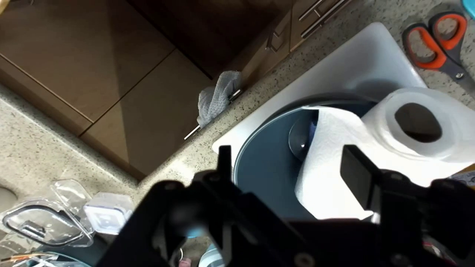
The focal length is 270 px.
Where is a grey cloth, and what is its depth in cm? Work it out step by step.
Pixel: (213, 101)
Endpoints: (198, 113), (240, 75)
Apparent span = √((240 − 198)² + (113 − 75)²) = 57 px
Actual span ≈ 13.4 cm
Distance = focal length × actual span ÷ apparent span = 270 × 13.4 ÷ 57 = 63.5 cm
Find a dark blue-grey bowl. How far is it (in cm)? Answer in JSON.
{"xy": [268, 165], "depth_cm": 46.9}
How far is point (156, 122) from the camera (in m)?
0.901
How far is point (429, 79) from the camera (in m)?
0.412
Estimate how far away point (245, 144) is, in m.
0.376
